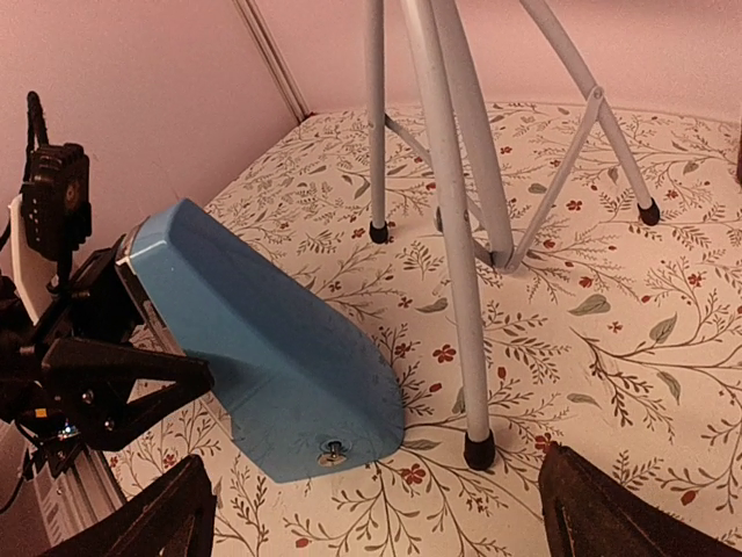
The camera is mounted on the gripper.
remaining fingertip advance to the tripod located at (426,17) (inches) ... 4.3
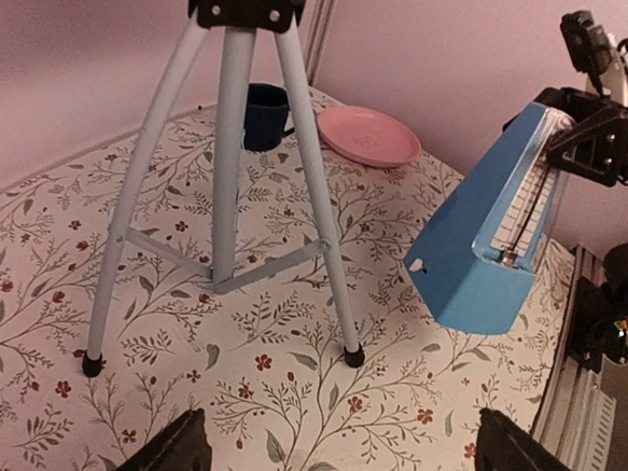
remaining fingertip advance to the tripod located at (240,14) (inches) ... 5.3
